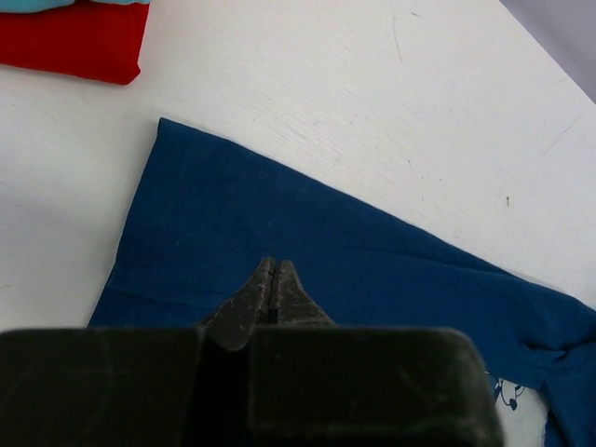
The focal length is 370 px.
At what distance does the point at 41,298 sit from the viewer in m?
0.213

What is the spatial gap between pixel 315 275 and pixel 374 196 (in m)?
0.084

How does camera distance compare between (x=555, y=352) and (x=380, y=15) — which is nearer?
(x=380, y=15)

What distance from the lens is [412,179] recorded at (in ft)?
1.039

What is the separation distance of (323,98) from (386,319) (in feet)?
0.608

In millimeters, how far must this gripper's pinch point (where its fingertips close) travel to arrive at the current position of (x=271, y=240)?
116

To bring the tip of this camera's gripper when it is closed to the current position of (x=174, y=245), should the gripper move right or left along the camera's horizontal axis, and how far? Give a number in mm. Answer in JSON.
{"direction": "left", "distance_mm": 71}

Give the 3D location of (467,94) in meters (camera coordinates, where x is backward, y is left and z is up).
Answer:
(-0.342, -0.166, 0.125)

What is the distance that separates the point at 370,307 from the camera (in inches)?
11.60

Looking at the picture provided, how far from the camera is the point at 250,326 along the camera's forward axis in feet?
0.265

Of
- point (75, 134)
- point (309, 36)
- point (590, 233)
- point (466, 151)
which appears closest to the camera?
point (75, 134)

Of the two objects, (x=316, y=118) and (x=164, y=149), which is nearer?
(x=164, y=149)

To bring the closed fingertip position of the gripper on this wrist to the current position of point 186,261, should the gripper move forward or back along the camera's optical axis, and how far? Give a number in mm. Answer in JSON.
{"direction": "forward", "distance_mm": 94}

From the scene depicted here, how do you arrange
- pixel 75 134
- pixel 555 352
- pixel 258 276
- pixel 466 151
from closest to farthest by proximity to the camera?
pixel 258 276
pixel 75 134
pixel 466 151
pixel 555 352

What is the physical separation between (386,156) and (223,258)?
0.159 metres

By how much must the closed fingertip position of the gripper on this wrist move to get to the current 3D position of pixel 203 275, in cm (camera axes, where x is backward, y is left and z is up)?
(-9.8, 5.4, -1.6)

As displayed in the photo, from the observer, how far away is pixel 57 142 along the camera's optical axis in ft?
0.710

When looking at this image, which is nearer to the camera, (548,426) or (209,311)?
(209,311)

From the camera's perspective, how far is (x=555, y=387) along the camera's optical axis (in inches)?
14.82

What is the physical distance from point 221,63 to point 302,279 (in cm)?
16.5

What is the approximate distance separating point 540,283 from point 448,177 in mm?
165

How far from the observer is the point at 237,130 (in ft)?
0.848

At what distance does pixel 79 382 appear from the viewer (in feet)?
0.104

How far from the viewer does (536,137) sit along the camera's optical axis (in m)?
0.378

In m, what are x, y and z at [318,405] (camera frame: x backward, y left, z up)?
(-0.030, -0.002, -0.015)

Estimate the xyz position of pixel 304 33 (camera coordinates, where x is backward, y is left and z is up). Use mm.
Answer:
(-278, -10, 148)

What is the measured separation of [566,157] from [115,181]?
1.473ft
